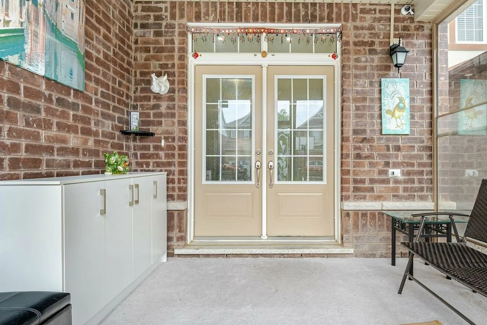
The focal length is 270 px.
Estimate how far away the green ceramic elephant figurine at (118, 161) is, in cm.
245.3
